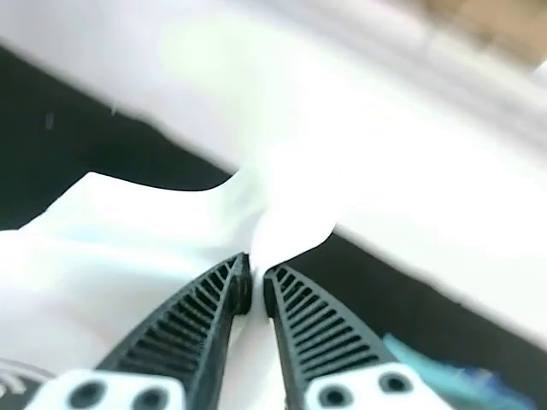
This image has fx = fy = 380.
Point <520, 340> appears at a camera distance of 18.6 inches.
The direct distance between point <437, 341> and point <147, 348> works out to 16.7 inches.
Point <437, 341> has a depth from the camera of 17.3 inches.
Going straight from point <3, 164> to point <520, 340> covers 24.7 inches.
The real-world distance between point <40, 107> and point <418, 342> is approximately 20.4 inches.
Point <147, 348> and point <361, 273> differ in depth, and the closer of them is point <147, 348>.
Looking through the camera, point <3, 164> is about 16.0 inches away.
